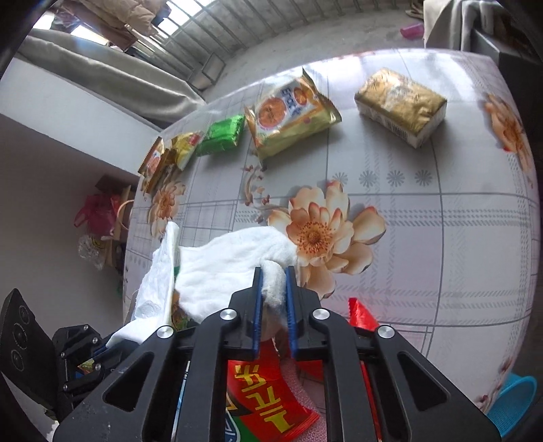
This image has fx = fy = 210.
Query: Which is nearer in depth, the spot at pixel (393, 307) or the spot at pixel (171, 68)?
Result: the spot at pixel (393, 307)
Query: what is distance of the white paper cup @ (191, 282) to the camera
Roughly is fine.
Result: not in this picture
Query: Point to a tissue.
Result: (224, 268)
